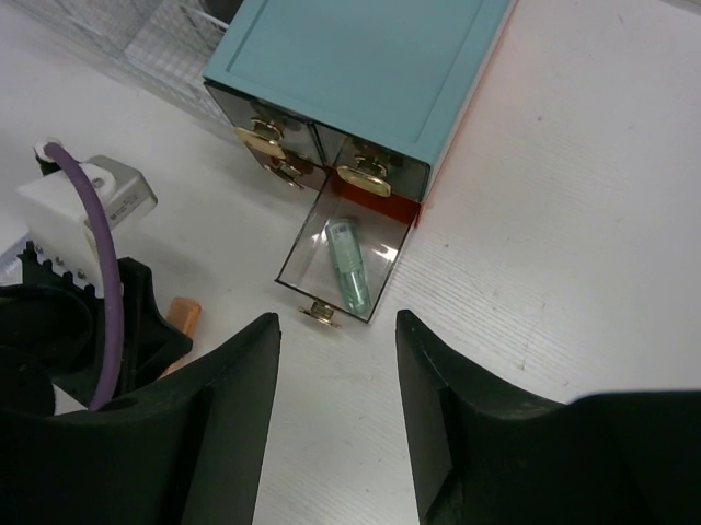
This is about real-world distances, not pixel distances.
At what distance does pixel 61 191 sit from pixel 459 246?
303mm

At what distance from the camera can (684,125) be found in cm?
39.8

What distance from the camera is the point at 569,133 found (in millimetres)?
406

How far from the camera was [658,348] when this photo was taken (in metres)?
0.364

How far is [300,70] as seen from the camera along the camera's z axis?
27.7cm

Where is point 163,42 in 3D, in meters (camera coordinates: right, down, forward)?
(-0.204, -0.241, 0.461)

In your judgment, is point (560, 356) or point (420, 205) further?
point (560, 356)

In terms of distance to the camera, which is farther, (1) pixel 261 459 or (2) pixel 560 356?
(2) pixel 560 356

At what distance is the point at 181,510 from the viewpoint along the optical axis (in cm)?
6.8

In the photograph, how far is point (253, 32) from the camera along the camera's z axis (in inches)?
11.23

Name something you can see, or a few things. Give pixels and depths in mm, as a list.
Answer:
- green tube (348, 268): 384 mm
- box (362, 66): 274 mm

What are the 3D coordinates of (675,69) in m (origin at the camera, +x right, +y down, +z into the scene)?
(0.308, -0.188, 0.409)

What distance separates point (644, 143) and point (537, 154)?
0.098 metres

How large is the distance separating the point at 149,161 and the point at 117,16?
0.594ft

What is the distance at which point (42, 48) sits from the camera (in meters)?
0.473

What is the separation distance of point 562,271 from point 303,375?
0.247 m

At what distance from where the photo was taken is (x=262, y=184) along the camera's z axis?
1.382 feet
